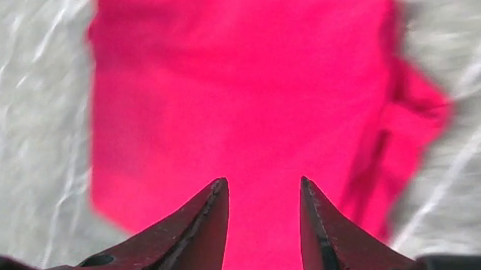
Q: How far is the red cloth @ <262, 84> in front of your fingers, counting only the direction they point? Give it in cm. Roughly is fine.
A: 11
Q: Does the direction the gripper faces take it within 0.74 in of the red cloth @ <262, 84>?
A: No
